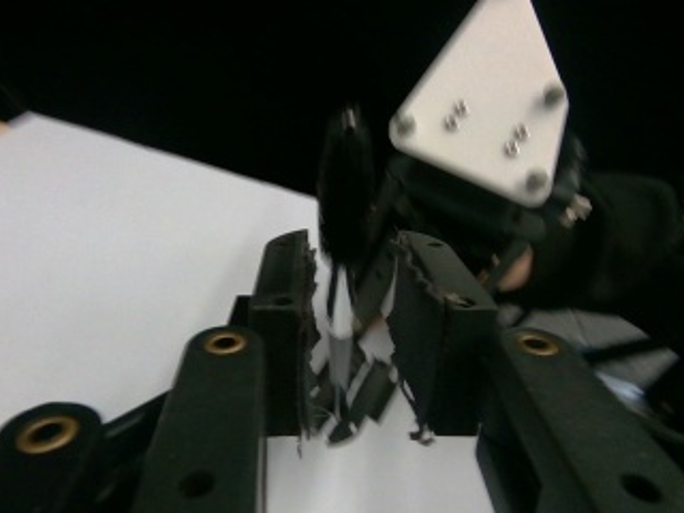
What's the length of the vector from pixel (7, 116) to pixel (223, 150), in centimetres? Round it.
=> 67 centimetres
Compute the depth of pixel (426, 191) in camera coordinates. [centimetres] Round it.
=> 17 centimetres
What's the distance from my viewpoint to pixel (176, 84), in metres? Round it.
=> 0.99 metres
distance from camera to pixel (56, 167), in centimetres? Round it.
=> 40 centimetres
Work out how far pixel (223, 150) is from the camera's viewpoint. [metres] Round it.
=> 1.04 metres
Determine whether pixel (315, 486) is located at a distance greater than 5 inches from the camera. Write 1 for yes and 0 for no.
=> 1
